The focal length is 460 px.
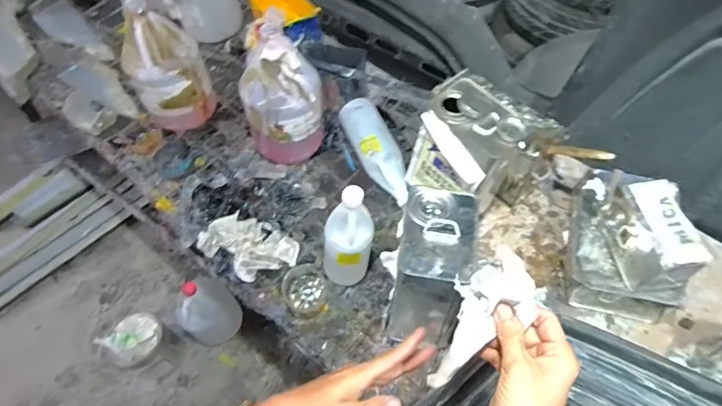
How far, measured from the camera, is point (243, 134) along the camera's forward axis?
1.097 m

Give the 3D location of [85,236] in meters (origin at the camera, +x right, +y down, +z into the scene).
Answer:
(-1.071, 0.132, 1.786)

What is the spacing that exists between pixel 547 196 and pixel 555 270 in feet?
0.552

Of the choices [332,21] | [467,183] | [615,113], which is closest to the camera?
[467,183]

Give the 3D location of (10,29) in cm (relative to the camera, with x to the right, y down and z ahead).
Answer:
(-98.7, -48.8, 129.0)

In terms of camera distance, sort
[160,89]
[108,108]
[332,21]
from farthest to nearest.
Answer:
[332,21] → [108,108] → [160,89]

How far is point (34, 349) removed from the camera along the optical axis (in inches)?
63.29

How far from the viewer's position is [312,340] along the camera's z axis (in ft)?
2.704

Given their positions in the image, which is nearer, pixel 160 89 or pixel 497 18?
pixel 160 89

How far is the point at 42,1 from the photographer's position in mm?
1297

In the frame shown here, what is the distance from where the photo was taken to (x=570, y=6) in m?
1.659

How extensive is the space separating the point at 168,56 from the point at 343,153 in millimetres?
417

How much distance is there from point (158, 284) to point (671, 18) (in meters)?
1.856

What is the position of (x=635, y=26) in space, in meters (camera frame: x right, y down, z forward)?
(0.773, -0.498, 1.292)

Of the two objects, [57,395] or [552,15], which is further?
[552,15]

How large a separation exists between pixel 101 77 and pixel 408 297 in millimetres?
1018

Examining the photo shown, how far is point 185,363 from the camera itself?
155.9cm

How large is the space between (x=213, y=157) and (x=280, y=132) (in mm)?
214

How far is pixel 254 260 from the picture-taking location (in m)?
0.873

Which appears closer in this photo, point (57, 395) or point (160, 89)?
point (160, 89)

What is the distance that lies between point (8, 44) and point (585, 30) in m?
1.853

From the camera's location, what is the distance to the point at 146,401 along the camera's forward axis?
1497 mm

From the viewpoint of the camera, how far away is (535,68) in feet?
5.906
